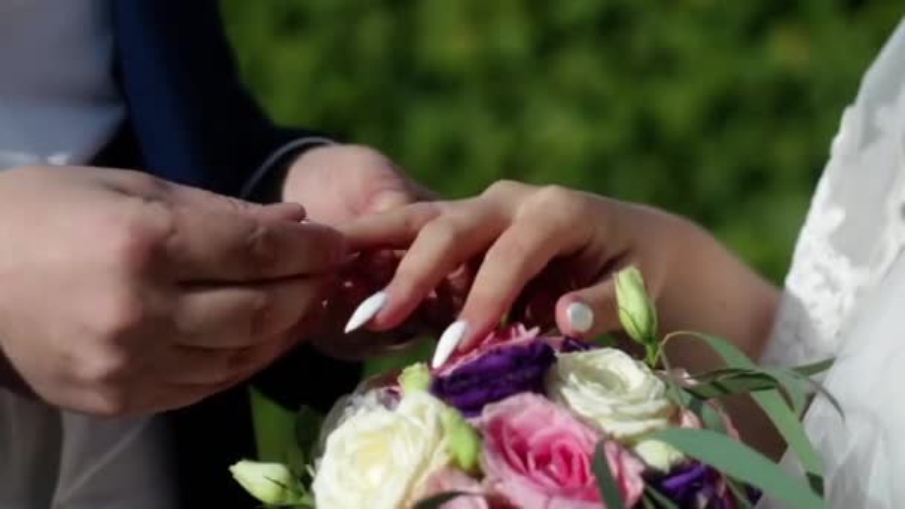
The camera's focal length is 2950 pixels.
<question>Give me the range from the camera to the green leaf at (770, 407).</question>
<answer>approximately 4.1 feet</answer>
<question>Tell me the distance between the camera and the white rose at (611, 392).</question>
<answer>approximately 4.0 feet</answer>
